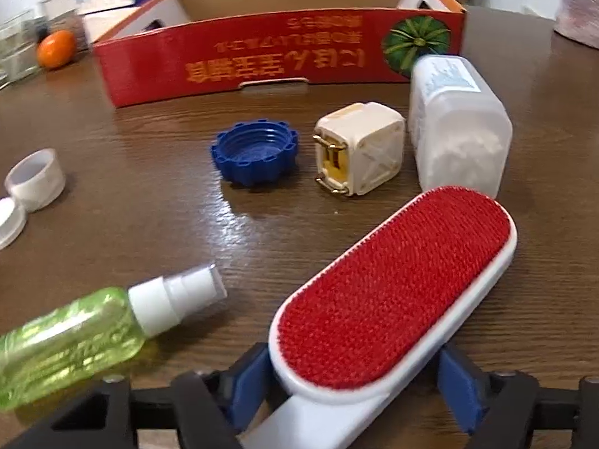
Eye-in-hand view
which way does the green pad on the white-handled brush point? The pad on the white-handled brush is red, not green, and it points up and to the right.
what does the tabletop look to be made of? dark brown wood
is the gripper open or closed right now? open, fingers apart
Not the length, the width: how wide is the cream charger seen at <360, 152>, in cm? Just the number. 5.2
